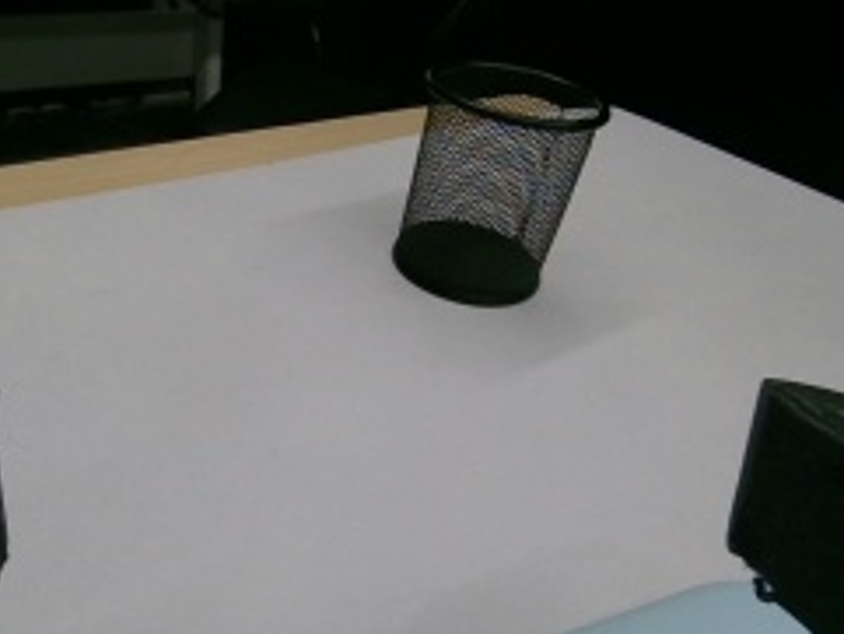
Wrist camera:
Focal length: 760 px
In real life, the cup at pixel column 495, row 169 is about 0.13 metres long.
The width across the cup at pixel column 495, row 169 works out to 0.07 metres.
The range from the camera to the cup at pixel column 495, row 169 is 0.35 metres.
